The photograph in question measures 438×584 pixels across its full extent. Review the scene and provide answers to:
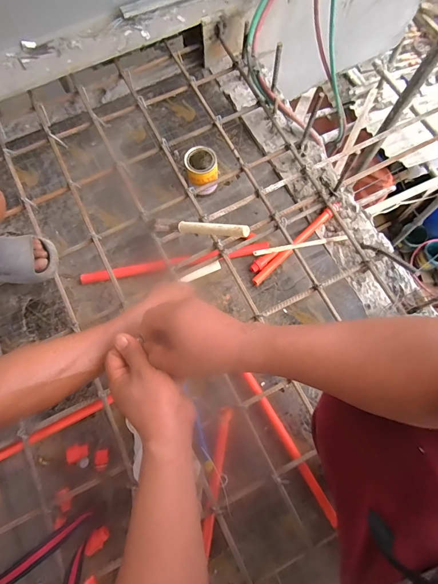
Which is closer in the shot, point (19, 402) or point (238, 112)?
point (19, 402)

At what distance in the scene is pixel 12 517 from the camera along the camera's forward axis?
756 mm

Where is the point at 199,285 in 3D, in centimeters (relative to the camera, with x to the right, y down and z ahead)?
(-5.1, -1.7, 87.1)

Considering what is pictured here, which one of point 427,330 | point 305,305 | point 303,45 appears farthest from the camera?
point 303,45

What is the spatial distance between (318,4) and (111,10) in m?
0.601

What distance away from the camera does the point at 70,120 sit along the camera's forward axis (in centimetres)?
108.5

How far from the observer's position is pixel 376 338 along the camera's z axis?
1.067ft

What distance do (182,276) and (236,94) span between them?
659 millimetres

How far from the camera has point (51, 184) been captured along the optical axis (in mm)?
983

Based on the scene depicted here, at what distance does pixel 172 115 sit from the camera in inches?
43.39

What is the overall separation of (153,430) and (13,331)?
67.5 centimetres

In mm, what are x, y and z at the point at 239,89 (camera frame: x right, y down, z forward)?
(66, -645, 1072)

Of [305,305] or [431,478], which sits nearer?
[431,478]

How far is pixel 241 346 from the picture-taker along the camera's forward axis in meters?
0.371

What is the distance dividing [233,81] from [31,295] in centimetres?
88.8

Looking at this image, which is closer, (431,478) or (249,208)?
(431,478)

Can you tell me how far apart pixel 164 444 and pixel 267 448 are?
0.482 metres

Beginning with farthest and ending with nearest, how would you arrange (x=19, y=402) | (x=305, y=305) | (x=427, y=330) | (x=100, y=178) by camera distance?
(x=100, y=178), (x=305, y=305), (x=19, y=402), (x=427, y=330)

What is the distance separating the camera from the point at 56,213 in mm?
963

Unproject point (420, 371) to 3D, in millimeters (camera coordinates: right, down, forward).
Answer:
(183, 73, 306)

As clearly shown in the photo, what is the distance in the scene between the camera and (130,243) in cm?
92.6

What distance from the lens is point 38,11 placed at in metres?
0.923

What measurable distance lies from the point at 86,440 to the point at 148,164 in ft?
2.480
